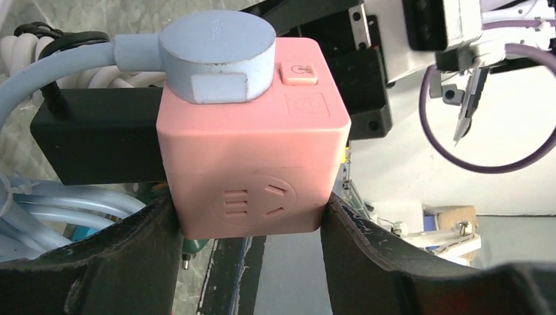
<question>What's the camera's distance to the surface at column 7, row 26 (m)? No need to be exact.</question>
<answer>0.21 m</answer>
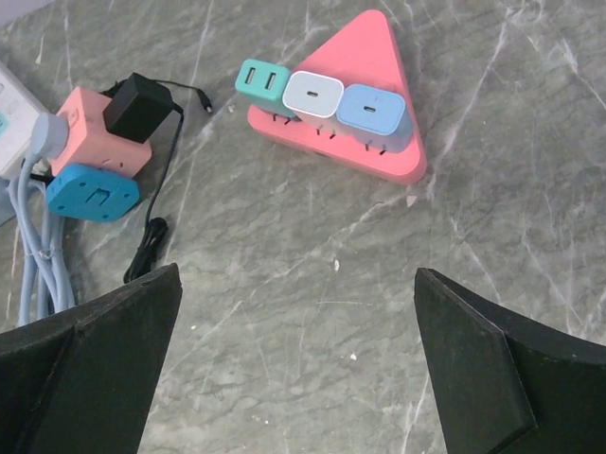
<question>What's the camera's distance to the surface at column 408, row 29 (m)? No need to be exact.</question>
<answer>0.36 m</answer>
